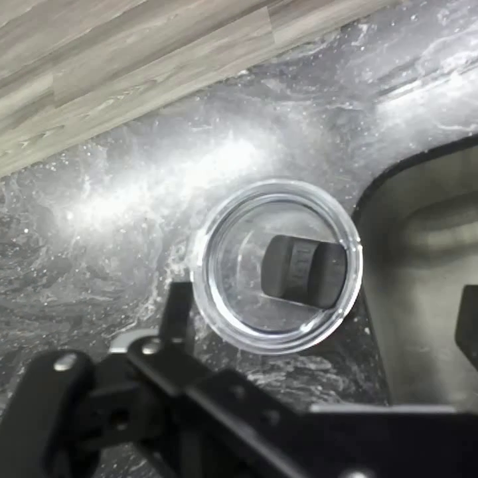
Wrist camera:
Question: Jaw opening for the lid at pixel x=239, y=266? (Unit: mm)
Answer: 92 millimeters

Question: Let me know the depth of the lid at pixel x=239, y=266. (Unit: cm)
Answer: 26.5 centimeters

